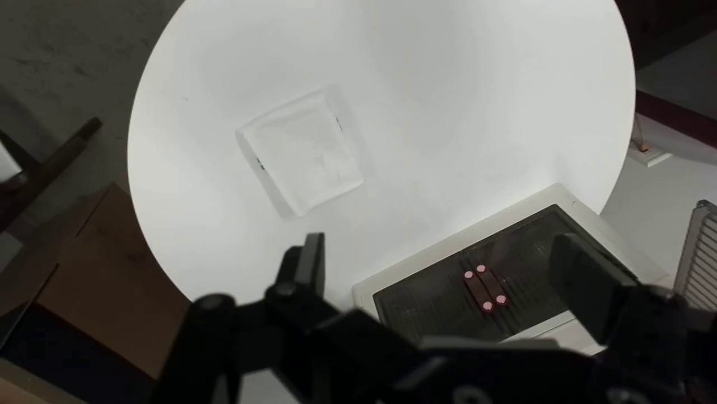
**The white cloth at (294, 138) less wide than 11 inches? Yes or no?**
yes

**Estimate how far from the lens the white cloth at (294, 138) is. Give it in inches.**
25.0

